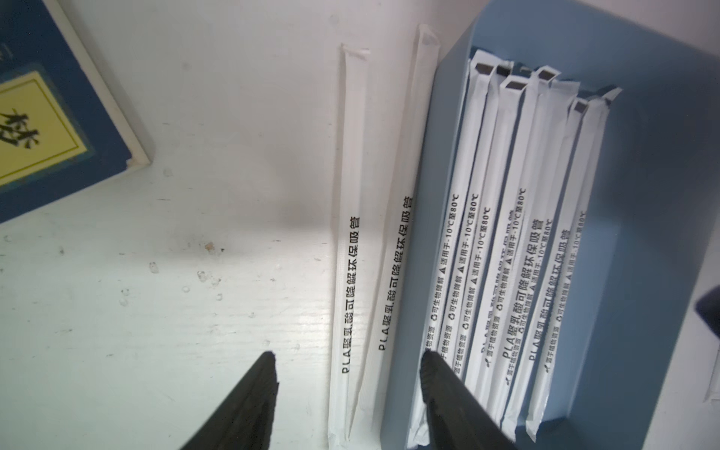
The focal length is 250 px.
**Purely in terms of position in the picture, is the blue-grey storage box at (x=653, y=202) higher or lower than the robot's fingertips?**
Higher.

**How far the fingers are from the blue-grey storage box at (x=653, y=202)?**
Around 241 millimetres.

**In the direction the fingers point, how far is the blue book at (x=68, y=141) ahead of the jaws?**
Around 42 millimetres.

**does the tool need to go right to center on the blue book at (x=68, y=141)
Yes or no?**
No.

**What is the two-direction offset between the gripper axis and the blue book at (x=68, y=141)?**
117 millimetres left, then 69 millimetres up.

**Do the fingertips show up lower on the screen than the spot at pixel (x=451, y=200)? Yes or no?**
Yes.

